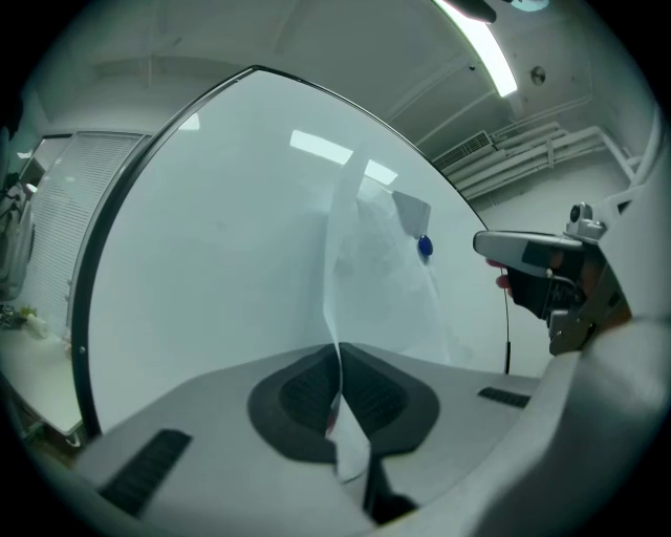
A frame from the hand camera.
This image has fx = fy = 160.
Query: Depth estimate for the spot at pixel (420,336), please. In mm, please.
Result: roughly 159 millimeters
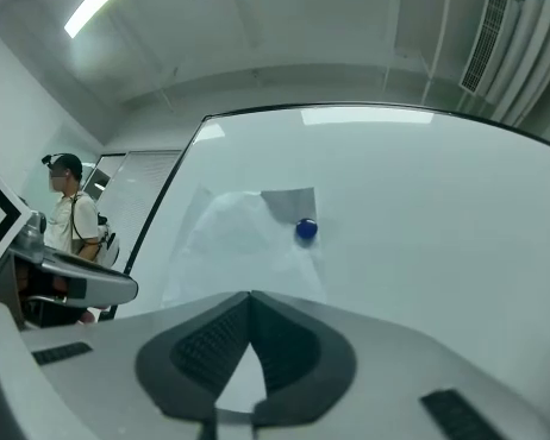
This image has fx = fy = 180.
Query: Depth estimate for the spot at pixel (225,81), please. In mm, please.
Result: roughly 1797 millimeters
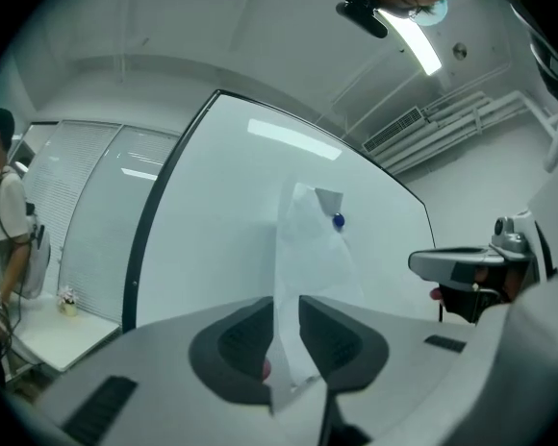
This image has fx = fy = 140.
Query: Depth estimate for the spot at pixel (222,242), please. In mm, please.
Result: roughly 196 millimeters
